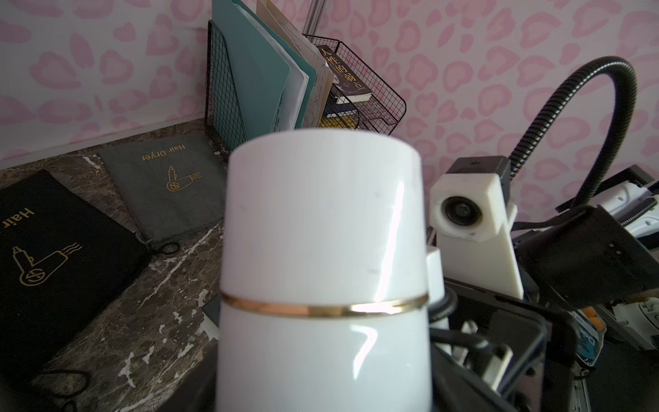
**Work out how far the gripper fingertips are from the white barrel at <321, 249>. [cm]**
My estimate: 5.3 cm.

